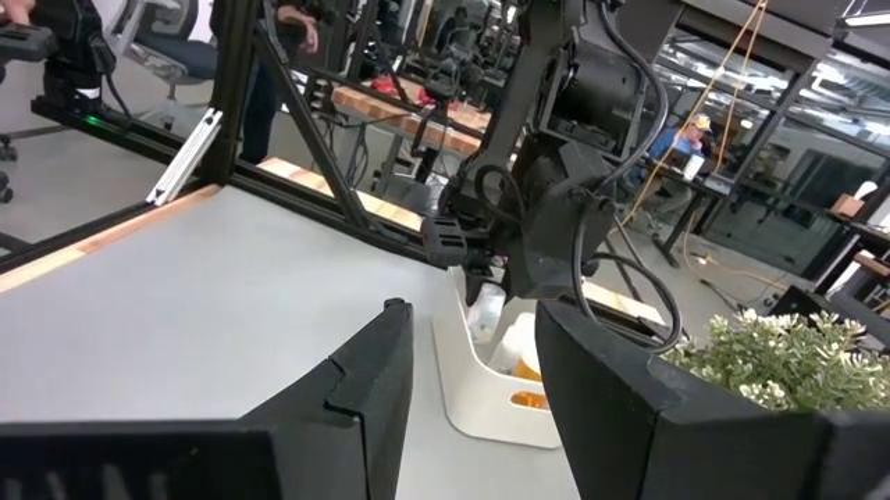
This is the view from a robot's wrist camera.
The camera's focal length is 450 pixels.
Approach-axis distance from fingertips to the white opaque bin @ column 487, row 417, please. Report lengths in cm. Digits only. 21.5
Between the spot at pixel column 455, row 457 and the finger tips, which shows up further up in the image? the finger tips
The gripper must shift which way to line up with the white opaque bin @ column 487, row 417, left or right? right
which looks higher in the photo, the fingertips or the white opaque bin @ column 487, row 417 the fingertips
